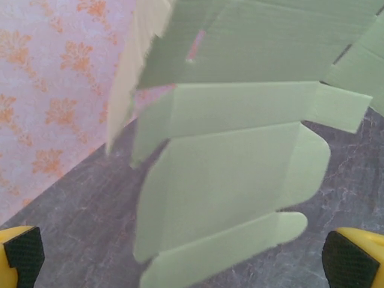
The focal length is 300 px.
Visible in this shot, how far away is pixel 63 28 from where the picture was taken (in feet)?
1.434

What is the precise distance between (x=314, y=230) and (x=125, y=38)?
0.417 m

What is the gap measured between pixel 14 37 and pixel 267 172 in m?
0.389

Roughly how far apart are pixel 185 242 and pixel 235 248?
0.075 metres

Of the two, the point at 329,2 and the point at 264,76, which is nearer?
the point at 329,2

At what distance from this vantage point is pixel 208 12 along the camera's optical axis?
149mm

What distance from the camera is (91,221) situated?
438 mm

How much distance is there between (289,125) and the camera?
26.0cm

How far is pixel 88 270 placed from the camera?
385 mm

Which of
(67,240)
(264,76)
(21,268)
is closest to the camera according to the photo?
(21,268)

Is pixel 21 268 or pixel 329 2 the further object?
pixel 329 2

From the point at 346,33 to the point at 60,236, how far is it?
0.439 meters

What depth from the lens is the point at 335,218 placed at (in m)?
0.339

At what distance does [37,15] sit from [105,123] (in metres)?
0.216

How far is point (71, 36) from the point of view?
0.449m

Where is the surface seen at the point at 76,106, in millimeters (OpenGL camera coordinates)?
(-201, 65, -502)

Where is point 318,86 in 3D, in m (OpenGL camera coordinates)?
(0.109, 0.050, -0.255)

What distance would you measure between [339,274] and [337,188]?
30.3cm

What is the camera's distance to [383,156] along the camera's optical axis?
0.372 m

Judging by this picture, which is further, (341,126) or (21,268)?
(341,126)

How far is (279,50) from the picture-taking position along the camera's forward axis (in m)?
0.199

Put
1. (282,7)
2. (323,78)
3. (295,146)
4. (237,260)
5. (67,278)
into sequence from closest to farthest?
(282,7) < (323,78) < (295,146) < (237,260) < (67,278)

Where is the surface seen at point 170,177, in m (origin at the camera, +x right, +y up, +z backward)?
(-0.015, -0.024, -0.213)
